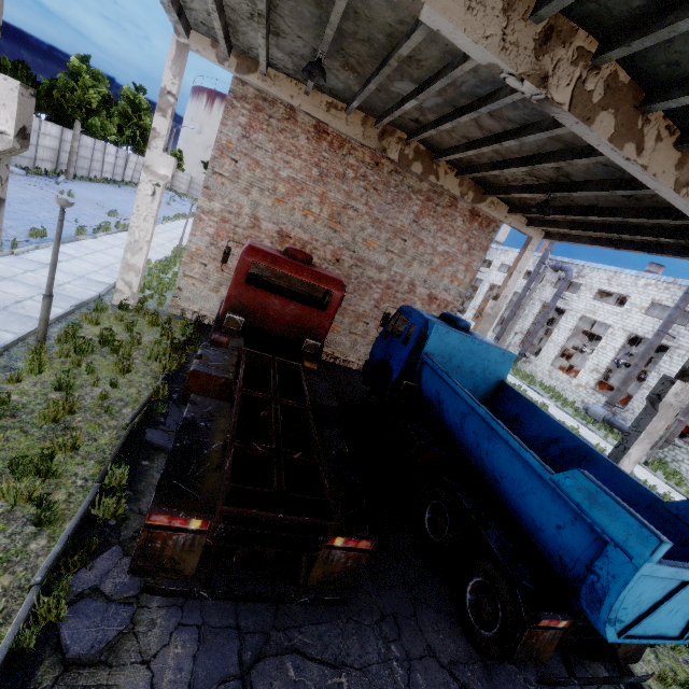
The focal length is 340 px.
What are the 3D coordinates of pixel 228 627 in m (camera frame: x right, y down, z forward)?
(-1.42, 3.48, 4.24)

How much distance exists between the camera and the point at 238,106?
411 inches

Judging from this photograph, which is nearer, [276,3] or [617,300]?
[276,3]

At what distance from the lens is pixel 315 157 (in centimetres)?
1140

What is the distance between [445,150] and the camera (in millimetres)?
10758

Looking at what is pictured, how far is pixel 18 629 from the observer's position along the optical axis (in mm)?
3385

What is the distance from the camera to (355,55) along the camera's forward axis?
7430 millimetres

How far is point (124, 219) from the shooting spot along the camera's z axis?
77.0ft

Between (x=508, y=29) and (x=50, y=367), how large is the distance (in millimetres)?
9779

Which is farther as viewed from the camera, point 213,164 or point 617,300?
point 617,300

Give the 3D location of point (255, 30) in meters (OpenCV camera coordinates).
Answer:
(-2.04, -7.21, 7.91)

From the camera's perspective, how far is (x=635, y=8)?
4.08 meters

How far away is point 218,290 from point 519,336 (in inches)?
1291

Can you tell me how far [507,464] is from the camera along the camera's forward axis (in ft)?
18.7

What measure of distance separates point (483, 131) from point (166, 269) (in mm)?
13936

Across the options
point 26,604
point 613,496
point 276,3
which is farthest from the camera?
point 276,3

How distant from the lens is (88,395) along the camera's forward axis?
6883 millimetres

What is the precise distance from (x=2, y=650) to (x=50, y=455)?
8.67 ft

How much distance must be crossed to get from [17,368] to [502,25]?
935cm

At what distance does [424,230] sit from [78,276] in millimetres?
12468

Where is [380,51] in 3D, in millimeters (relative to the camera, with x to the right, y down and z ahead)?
(725, -5894, 6922)

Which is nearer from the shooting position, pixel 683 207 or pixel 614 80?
pixel 614 80

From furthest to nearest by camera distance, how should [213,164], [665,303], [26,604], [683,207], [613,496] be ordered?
1. [665,303]
2. [213,164]
3. [683,207]
4. [613,496]
5. [26,604]
